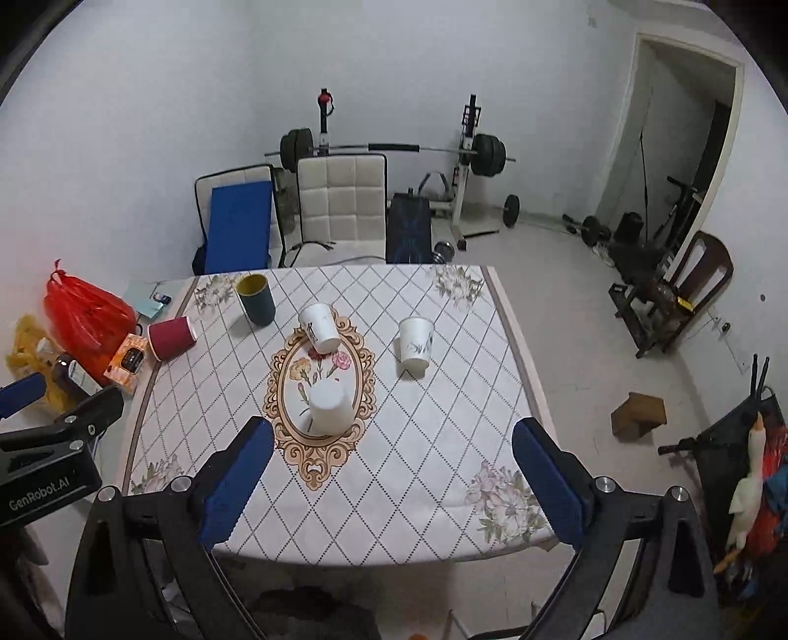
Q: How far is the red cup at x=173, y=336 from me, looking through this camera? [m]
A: 0.555 m
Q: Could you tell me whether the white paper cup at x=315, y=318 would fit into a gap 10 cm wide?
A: yep
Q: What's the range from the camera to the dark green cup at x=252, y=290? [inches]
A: 24.6 in
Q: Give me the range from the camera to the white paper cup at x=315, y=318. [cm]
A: 59.1 cm
